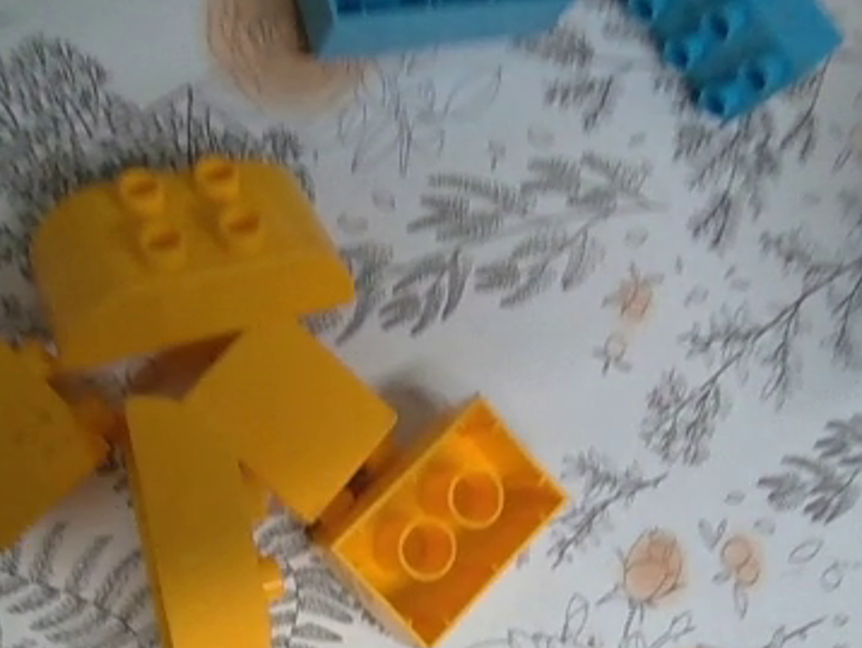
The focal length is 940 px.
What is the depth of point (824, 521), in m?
0.259
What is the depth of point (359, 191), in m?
0.228
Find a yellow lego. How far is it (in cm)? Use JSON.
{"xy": [441, 523], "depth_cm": 20.4}
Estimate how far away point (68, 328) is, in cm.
18.2
